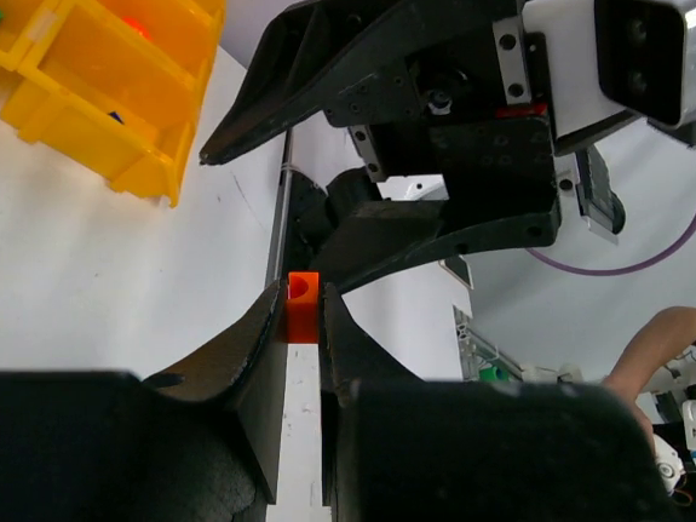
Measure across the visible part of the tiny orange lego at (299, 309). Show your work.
Actual size ≈ 2.1 cm
Edges: (299, 343), (301, 272)
Apparent size = √((301 − 299)² + (343 − 272)²) = 71 px
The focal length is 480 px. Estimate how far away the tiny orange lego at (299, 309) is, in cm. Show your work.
Distance from the camera = focal length × actual size / apparent size = 480 × 2.1 / 71 = 14.2 cm
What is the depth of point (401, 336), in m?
0.804
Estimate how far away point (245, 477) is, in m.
0.075
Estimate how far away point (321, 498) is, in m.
0.518
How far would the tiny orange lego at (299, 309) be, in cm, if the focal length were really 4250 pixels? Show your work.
Distance from the camera = focal length × actual size / apparent size = 4250 × 2.1 / 71 = 125.7 cm
